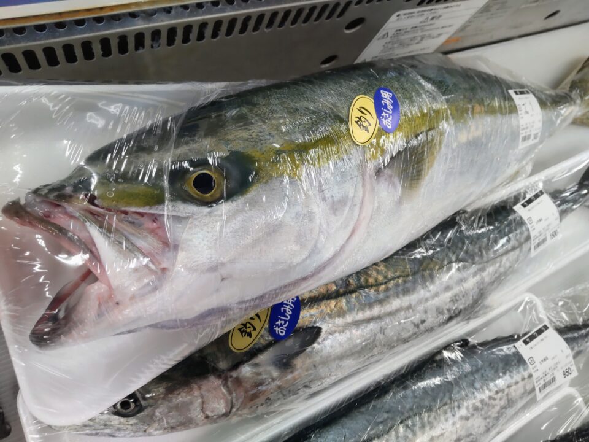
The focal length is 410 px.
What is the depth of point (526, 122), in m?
0.428
